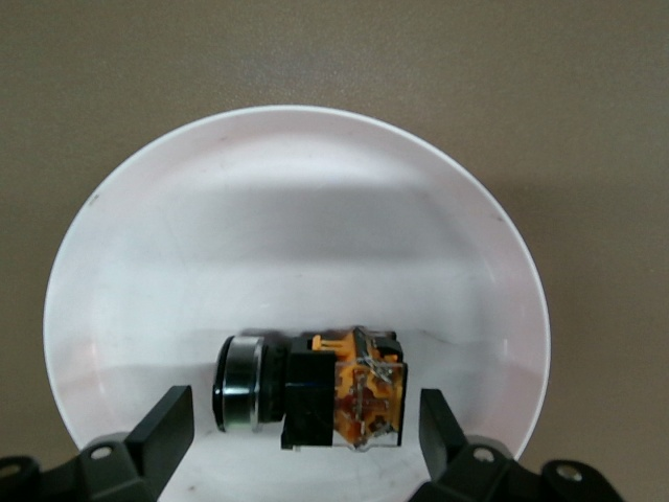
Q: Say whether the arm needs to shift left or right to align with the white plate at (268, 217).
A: Left
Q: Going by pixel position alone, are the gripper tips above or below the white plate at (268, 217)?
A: Below
